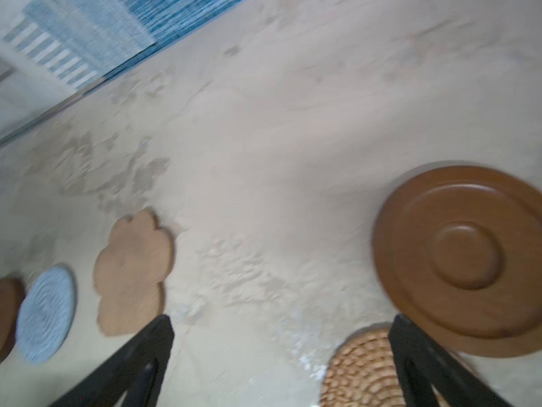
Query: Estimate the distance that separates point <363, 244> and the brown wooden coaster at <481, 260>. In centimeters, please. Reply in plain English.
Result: 7.1 cm or so.
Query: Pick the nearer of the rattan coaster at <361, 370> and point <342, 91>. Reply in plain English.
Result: The rattan coaster at <361, 370>, it seems.
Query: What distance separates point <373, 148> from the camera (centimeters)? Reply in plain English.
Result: Its depth is about 18.7 cm.
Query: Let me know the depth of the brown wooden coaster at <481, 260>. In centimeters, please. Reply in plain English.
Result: Its depth is about 14.0 cm.
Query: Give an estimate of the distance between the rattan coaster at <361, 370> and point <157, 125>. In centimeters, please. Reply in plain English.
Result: Estimated: 33.4 cm.
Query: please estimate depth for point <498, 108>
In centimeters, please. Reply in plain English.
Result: 15.7 cm.
